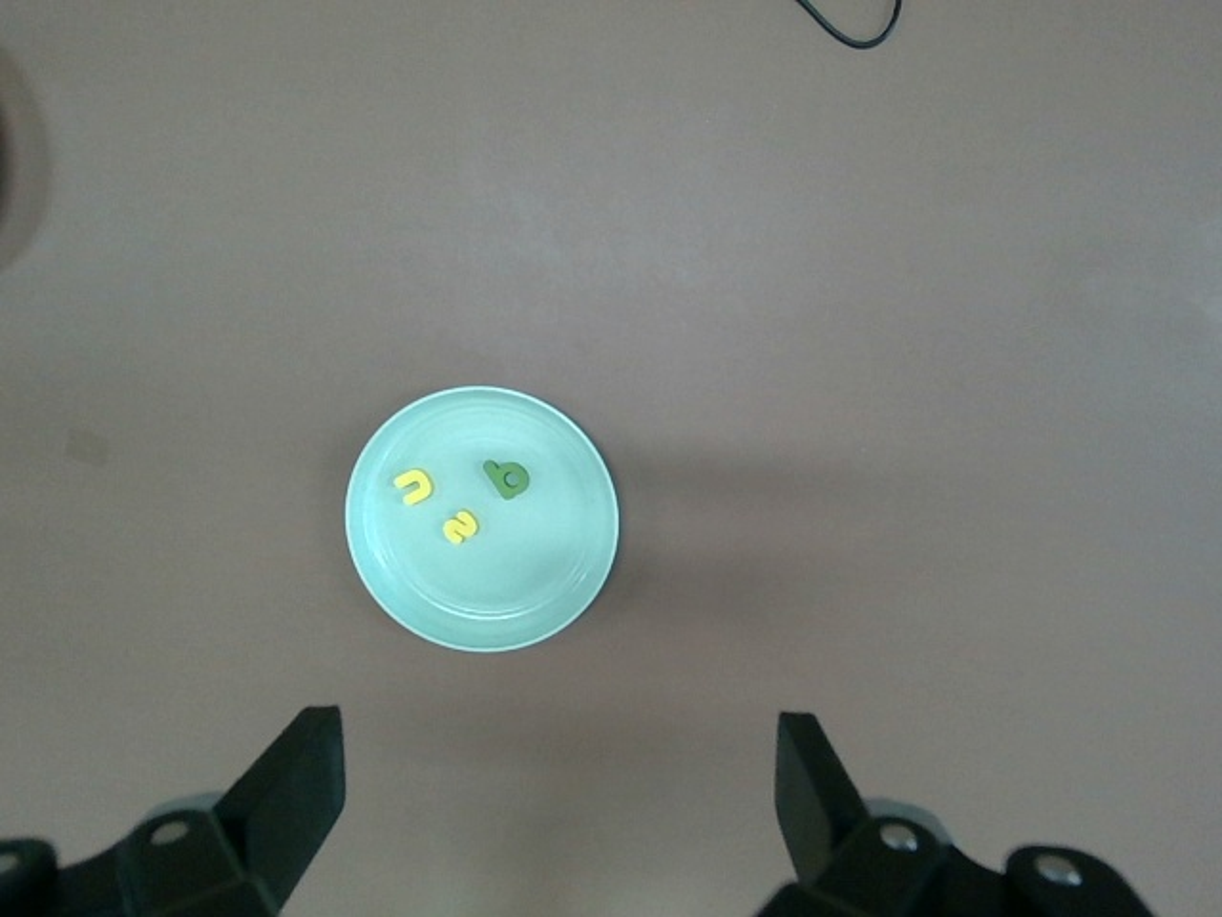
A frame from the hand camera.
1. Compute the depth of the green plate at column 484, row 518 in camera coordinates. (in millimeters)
Close to 558 mm.
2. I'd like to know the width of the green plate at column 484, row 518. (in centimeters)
20.0 cm, roughly.
